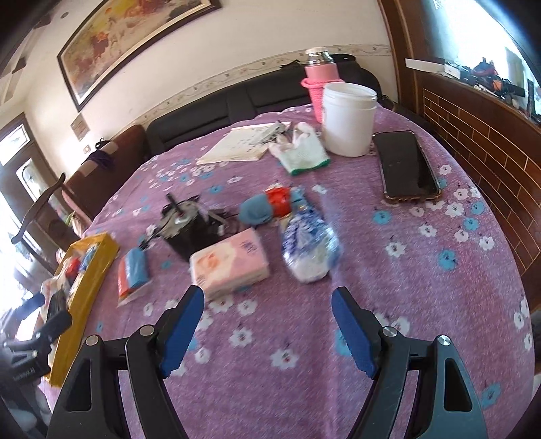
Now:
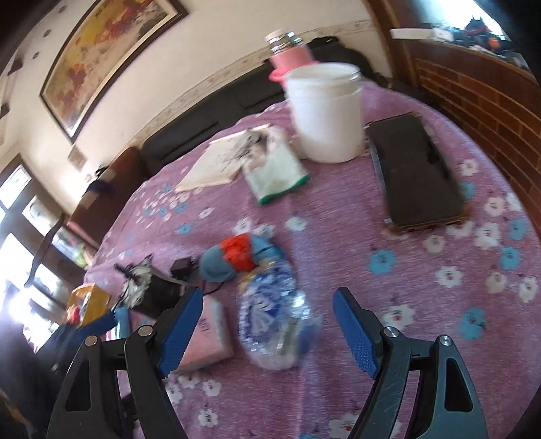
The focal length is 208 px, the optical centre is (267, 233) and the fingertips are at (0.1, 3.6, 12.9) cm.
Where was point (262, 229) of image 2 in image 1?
[296, 188]
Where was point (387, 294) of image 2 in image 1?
[386, 235]
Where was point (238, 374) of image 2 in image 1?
[274, 291]
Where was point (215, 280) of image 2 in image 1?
[252, 221]
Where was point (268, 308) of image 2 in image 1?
[310, 229]
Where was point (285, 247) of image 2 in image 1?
[314, 201]
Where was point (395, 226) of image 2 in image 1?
[390, 197]
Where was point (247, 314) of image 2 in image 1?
[293, 233]
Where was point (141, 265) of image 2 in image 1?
[184, 204]
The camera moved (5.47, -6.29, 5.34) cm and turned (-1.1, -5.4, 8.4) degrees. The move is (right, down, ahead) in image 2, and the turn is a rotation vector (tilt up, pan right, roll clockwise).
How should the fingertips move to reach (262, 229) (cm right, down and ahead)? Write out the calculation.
In image 1: (296, 188)
Lens distortion: small
With the camera's turn undone = (296, 188) rotated by (1.1, 5.4, -8.4) degrees = (309, 178)
Parallax in y = 178 - 229 = -51 px
Pixels from centre = 178 - 233 = -55 px
Depth = (focal length · move down - pixels from centre · move ahead) / parallax = (208 · (-6.29) - (-55) · 5.34) / (-51) = (-1308.32 - (-293.7)) / (-51) = -1014.62 / (-51) = 19.9 cm
Right of the camera = (x - centre x) · depth / focal length = (262 - 267) · 19.9 / 208 = -0.5 cm
Down from the camera = (y - centre y) · depth / focal length = (229 - 233) · 19.9 / 208 = -0.4 cm
Offset = (right, down, depth) - fingertips = (-0.5, -0.4, 19.9) - (0.1, 3.6, 12.9) = (-0.6, -4.0, 7.0) cm
Between the fingers? no
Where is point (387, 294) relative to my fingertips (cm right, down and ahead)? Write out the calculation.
In image 1: (386, 235)
Lens distortion: too large to triangulate
Depth by eye ≈ 12.2 cm
Right of the camera ≈ 8.3 cm
Down from the camera ≈ 4.3 cm
Offset = (right, down, depth) - fingertips = (8.3, 4.3, 12.2) - (0.1, 3.6, 12.9) = (8.2, 0.7, -0.7) cm
Between the fingers? no
